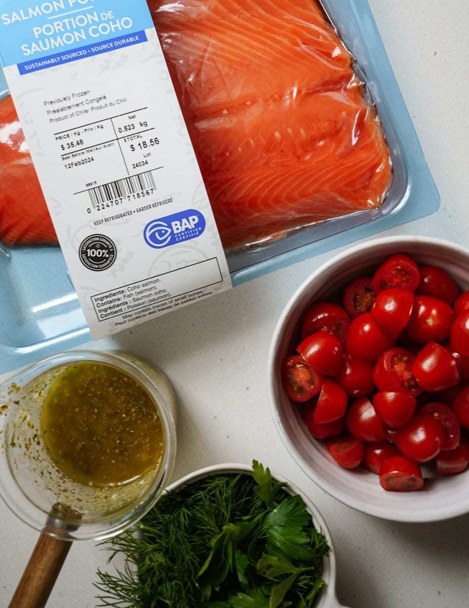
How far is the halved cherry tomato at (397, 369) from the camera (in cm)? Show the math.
Edge pixels: (397, 347), (397, 392)
Actual size ≈ 1.9 cm
Size in the image = 392 − 347 = 45 px
Focal length ≈ 680 px
Depth = focal length × actual size / size in the image = 680 × 1.9 / 45 = 28.7 cm
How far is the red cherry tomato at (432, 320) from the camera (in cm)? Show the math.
Edge pixels: (436, 298), (421, 345)
Actual size ≈ 2.1 cm
Size in the image = √((436 − 421)² + (345 − 298)²) = 49 px
Depth = focal length × actual size / size in the image = 680 × 2.1 / 49 = 29.1 cm
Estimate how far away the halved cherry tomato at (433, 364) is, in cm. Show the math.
Edge pixels: (435, 342), (435, 391)
Actual size ≈ 2.0 cm
Size in the image = 391 − 342 = 49 px
Depth = focal length × actual size / size in the image = 680 × 2.0 / 49 = 27.8 cm
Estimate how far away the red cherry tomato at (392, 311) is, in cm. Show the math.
Edge pixels: (408, 290), (389, 338)
Actual size ≈ 2.1 cm
Size in the image = √((408 − 389)² + (338 − 290)²) = 52 px
Depth = focal length × actual size / size in the image = 680 × 2.1 / 52 = 27.5 cm
